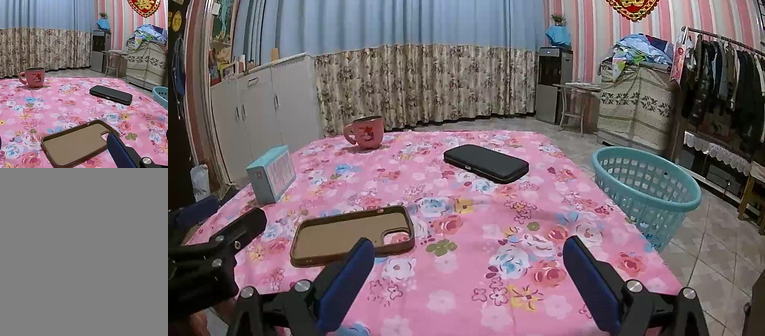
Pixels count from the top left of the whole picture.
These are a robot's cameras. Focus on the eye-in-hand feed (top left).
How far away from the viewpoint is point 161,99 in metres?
0.441

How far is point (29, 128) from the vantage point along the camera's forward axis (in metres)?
0.237

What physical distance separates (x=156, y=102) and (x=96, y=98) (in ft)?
0.835

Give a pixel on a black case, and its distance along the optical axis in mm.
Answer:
(111, 95), 441 mm

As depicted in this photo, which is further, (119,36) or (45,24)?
(119,36)

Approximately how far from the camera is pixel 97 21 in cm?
295.6

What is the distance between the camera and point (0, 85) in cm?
47.1

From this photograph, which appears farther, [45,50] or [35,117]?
[45,50]

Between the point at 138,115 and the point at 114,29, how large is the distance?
307.3cm

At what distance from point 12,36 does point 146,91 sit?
8.533ft

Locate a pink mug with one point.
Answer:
(34, 77)

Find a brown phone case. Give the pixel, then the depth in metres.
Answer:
[79, 144], 0.213 metres

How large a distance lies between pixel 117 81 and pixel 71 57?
251.8 cm

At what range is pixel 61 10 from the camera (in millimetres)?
2524

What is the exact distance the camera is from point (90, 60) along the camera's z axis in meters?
3.418

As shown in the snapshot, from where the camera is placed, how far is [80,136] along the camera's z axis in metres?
0.236

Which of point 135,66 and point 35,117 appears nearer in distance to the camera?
point 35,117

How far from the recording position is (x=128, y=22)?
266.0cm

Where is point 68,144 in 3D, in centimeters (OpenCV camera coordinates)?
(-2.5, 10.6, 21.1)

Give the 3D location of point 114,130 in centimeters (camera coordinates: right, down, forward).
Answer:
(6.9, 9.6, 25.9)
